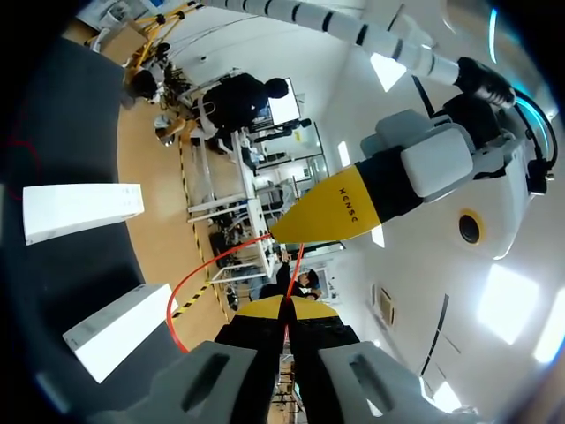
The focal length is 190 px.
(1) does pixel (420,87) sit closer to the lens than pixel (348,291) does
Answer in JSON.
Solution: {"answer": true}
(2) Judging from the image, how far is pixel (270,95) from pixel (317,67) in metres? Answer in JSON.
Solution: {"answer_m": 2.35}
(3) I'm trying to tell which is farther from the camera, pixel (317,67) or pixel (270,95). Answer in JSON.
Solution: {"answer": "pixel (317,67)"}
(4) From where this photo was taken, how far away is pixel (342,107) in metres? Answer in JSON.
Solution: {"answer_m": 3.55}
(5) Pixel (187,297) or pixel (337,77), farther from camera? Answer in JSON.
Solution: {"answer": "pixel (337,77)"}
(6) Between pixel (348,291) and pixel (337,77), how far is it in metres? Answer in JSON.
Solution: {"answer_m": 5.28}
